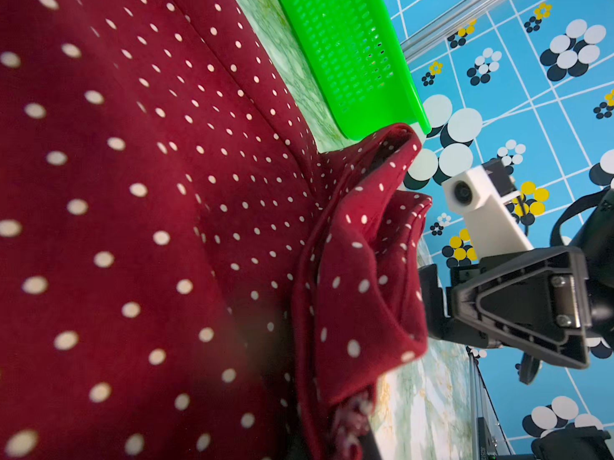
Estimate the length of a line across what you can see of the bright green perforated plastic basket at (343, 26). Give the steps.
Actual size ~ 10.0 cm
Edges: (316, 79), (399, 46)
Size in pixels = sqrt((399 - 316)**2 + (79 - 46)**2) = 89 px
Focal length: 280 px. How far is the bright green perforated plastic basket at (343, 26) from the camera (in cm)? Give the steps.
Depth = focal length * actual size / size in pixels = 280 * 10.0 / 89 = 31.5 cm
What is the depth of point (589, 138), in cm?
58.4
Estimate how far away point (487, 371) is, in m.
0.622
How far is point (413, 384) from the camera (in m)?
0.276
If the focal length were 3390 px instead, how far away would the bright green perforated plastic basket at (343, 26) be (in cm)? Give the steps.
Depth = focal length * actual size / size in pixels = 3390 * 10.0 / 89 = 380.9 cm
